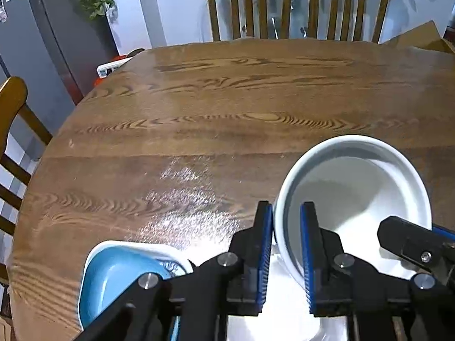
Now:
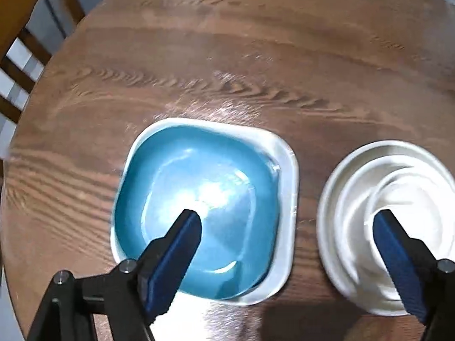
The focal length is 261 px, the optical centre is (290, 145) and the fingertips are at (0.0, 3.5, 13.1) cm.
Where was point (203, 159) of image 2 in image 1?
[133, 269]
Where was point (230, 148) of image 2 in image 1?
[147, 261]
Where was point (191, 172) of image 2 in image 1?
[126, 279]
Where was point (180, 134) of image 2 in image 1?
[114, 253]
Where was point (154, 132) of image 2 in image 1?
[98, 253]
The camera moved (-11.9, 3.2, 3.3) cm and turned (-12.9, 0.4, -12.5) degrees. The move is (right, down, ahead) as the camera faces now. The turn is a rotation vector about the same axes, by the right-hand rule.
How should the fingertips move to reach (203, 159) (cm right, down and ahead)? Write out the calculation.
In image 1: (133, 269)
Lens distortion: too large to triangulate
Depth ~ 21.4 cm
Right of the camera ~ -7.4 cm
Down from the camera ~ 1.2 cm
Offset = (right, down, depth) - fingertips = (-7.4, 1.2, 21.4) - (0.0, 3.5, 13.1) = (-7.4, -2.3, 8.3) cm
Would closing now pinch that exact spot? no
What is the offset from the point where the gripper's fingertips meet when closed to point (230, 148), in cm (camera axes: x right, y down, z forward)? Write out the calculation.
In image 1: (147, 261)
Lens distortion: too large to triangulate
Depth ~ 21.1 cm
Right of the camera = (x - centre x) * depth / focal length = (230 - 290) * 21.1 / 261 = -4.9 cm
Down from the camera = (y - centre y) * depth / focal length = (148 - 145) * 21.1 / 261 = 0.2 cm
Offset = (right, down, depth) - fingertips = (-4.9, 0.2, 21.1) - (0.0, 3.5, 13.1) = (-4.9, -3.3, 8.0) cm
Would closing now pinch that exact spot? no
